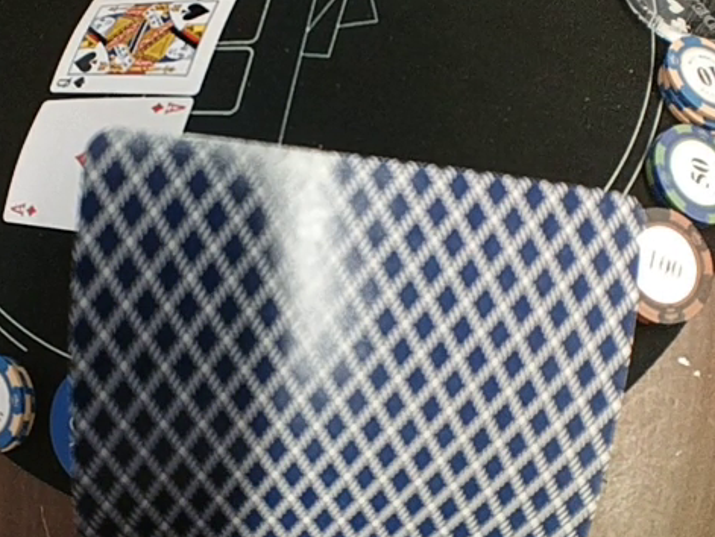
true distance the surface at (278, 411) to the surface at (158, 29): 21.4 centimetres
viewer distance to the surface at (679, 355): 15.4 centimetres
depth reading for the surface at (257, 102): 18.9 centimetres
